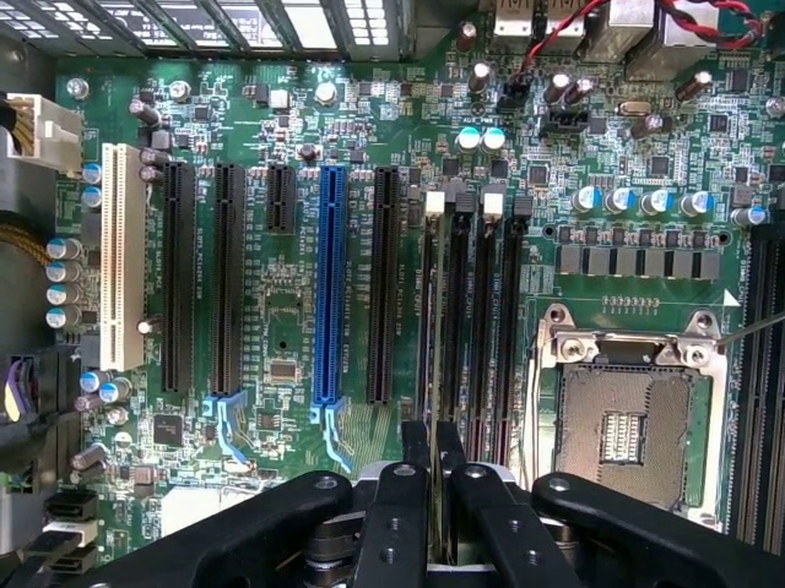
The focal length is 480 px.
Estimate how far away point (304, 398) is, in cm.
19.4
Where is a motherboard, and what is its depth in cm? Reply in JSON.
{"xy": [283, 332], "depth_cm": 19.3}
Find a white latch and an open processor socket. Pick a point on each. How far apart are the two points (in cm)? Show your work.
White latch: pixel (436, 203), depth ≈ 17.0 cm
Open processor socket: pixel (626, 429), depth ≈ 18.7 cm
Difference in the image plane ≈ 11.3 cm
Depth difference = 18.7 - 17.0 = 1.7 cm
Distance = sqrt(difference in the image plane^2 + depth difference^2) = sqrt(11.3^2 + 1.7^2) = 11.4 cm
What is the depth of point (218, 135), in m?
0.190
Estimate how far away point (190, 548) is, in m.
0.079
